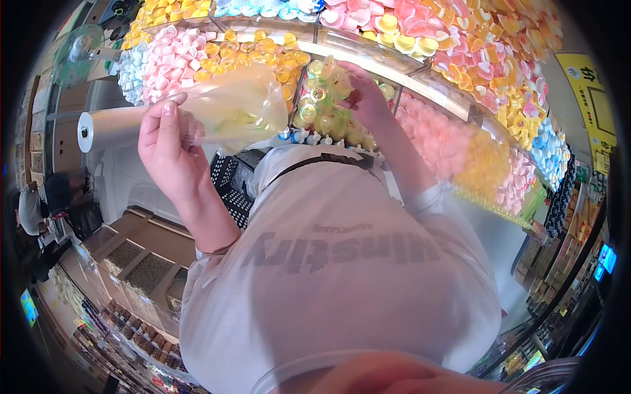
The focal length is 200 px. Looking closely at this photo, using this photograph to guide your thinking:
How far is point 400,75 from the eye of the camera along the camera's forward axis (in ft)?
1.69

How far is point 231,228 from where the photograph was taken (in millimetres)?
334

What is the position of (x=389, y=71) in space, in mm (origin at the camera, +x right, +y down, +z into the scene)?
(238, -407, 514)

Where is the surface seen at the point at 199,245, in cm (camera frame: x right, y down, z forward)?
(-20.1, 8.0, 30.8)

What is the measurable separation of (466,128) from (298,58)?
60.3 cm

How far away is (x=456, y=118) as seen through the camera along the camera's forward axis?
56.0cm

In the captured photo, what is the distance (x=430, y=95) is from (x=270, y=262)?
0.68 m

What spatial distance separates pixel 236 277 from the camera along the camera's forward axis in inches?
8.42

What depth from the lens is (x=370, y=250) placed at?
0.23 m

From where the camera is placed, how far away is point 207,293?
0.21 meters

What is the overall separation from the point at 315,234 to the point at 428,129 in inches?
19.99

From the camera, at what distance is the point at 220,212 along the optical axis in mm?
289

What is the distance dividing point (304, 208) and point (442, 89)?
64.0 centimetres

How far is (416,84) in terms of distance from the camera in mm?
517

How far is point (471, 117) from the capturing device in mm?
566

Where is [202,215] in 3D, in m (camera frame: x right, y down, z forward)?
(-0.152, 0.021, 0.245)

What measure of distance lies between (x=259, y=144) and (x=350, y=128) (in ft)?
2.76
